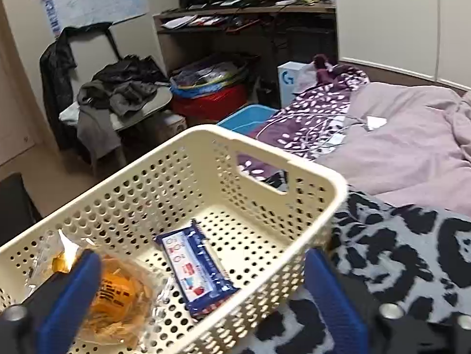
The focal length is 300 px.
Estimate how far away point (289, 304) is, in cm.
18.7
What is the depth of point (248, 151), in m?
0.279
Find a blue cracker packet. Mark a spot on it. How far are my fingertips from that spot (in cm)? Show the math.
Where the fingertips would meet: at (206, 252), depth: about 12.9 cm
Blue cracker packet: at (205, 289), depth: about 25.4 cm
Forward = object depth - fingertip depth = 25.4 - 12.9 = 12.5 cm
Right of the fingertips: about 0.1 cm
Down from the fingertips: about 7.0 cm
Distance = sqrt(forward^2 + right^2 + down^2) = sqrt(12.5^2 + 0.1^2 + 7.0^2) = 14.3 cm
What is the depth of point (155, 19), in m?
2.045
